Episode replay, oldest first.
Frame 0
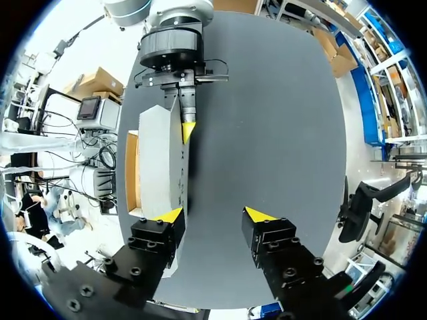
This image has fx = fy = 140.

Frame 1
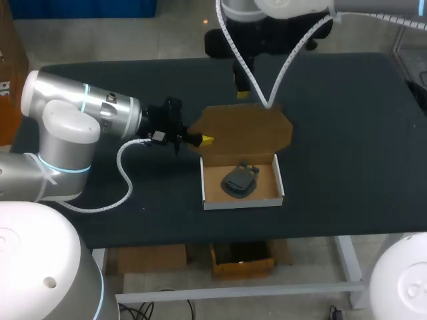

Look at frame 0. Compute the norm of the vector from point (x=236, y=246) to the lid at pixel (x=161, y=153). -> 31.4 centimeters
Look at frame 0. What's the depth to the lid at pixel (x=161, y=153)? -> 12.9 centimeters
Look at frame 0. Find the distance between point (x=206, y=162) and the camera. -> 31.2 centimeters
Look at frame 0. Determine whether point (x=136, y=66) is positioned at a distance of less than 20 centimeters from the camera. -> nope
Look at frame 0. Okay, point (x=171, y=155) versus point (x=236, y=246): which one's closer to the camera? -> point (x=171, y=155)
